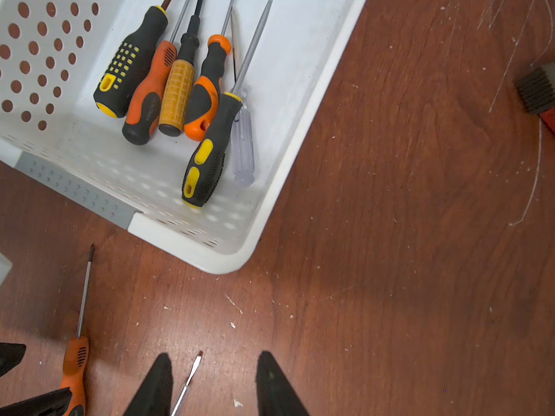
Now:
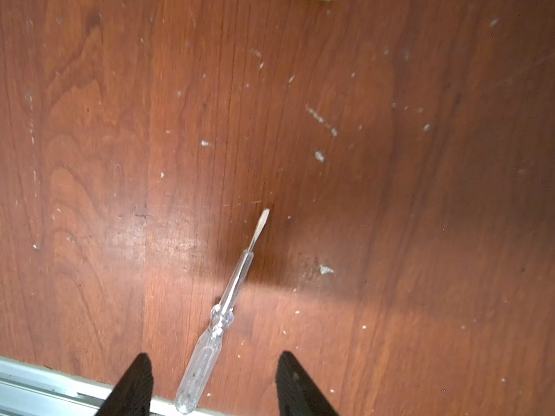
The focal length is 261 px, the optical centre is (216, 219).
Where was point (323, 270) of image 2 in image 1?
[236, 404]
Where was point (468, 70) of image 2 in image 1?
[310, 288]
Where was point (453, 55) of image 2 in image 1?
[302, 279]
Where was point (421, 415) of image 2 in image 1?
out of view
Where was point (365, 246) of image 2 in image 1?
hidden
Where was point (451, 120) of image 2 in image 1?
[305, 314]
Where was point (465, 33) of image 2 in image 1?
[306, 270]
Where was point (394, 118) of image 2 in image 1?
[274, 308]
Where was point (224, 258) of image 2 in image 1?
hidden
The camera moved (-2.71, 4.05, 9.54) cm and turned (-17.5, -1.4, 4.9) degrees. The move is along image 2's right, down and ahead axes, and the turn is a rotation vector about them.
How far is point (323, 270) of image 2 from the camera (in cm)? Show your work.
Same point in image 1: (236, 404)
Lens distortion: small, but non-square pixels can throw off triangulation
Depth ≈ 13.8 cm
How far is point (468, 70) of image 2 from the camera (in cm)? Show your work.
Same point in image 1: (310, 288)
Lens distortion: small, but non-square pixels can throw off triangulation
Depth ≈ 11.0 cm
